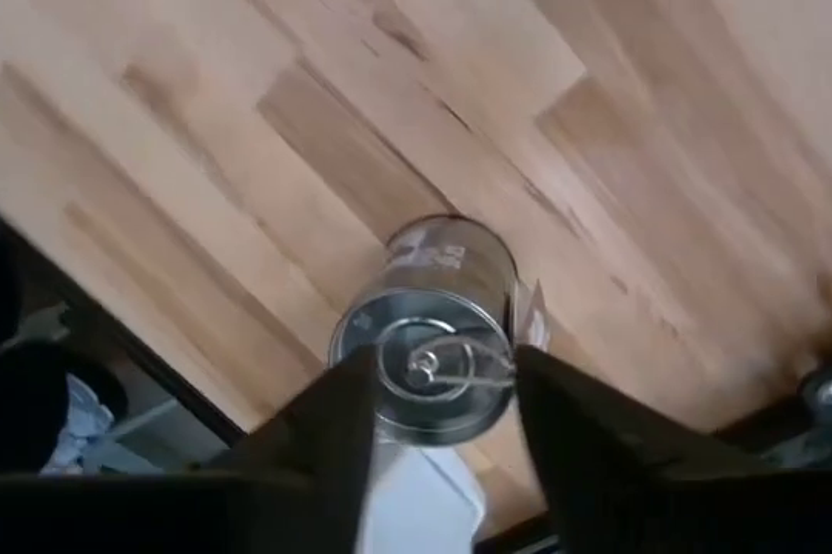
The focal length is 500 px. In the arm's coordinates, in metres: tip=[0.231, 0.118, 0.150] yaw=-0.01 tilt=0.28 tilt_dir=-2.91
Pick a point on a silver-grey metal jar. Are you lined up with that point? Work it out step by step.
Silver-grey metal jar: pixel (439, 293)
Where the gripper would land: (514, 186)
Error right in the picture ≈ -0.019 m
Error up in the picture ≈ -0.019 m
Picture right, in the arm's axes = (cos(yaw), sin(yaw)) = (cos(-0.01), sin(-0.01)) = (1.000, -0.010)
Picture up, in the arm's axes = (-sin(yaw), cos(yaw)) = (0.010, 1.000)
Move = error right · picture right + error up · picture up = -0.019 · (1.000, -0.010) + (-0.019) · (0.010, 1.000) = (-0.019, -0.019) m
New position = tip + move = (0.231, 0.118) + (-0.019, -0.019) = (0.212, 0.099) m
Length of the move = √((-0.019)² + (-0.019)²) = 0.027 m
Lined up (within 0.02 m)? 0.027 ≥ 0.02, so no
